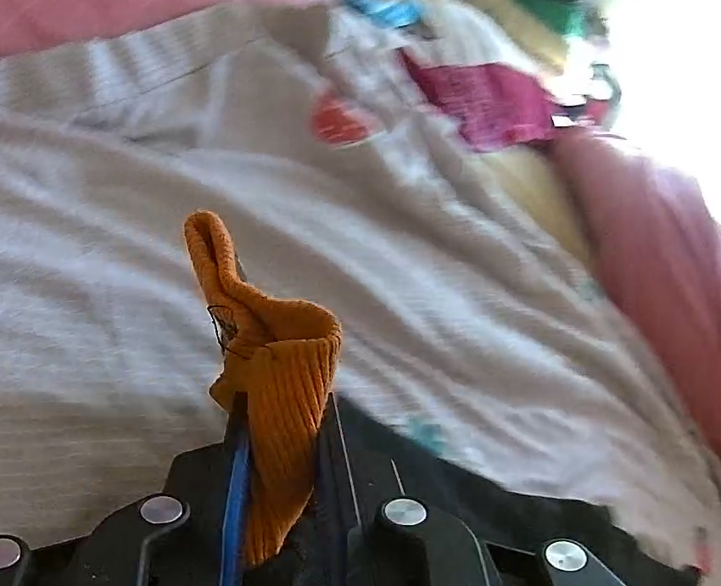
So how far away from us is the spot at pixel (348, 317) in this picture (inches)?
10.7 inches from the camera.
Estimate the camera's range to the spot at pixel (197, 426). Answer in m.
Around 0.184 metres.
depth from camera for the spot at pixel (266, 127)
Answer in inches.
Roughly 12.5 inches.
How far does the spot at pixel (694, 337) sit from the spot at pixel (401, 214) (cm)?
43.6 centimetres or so.
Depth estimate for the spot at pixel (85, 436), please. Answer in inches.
Estimated at 5.9 inches.
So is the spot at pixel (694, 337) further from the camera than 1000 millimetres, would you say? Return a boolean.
False
